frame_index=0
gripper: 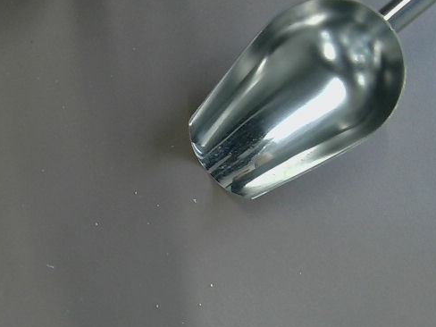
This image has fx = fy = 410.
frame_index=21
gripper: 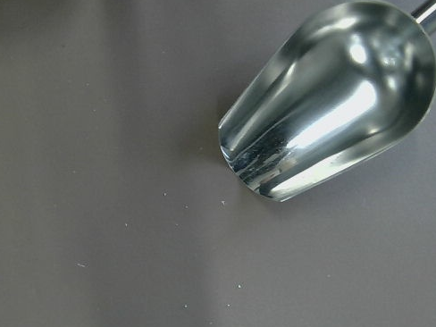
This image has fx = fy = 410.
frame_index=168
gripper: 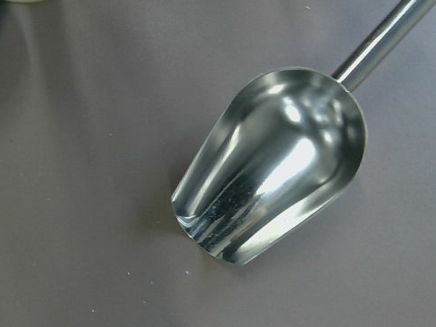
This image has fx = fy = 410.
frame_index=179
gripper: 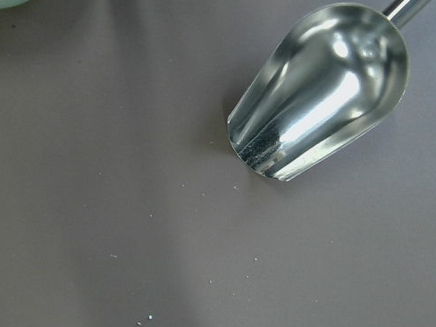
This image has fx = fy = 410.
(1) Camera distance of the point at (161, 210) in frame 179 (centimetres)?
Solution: 34.8
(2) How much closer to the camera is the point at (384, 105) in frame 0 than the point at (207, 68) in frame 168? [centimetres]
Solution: 4.9
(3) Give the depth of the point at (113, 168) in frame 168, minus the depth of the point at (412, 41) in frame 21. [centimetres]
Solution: 5.0
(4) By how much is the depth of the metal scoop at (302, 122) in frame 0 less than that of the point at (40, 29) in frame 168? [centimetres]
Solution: 4.6
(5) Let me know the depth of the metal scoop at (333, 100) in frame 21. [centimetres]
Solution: 27.8
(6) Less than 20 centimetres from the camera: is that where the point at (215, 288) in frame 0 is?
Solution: no
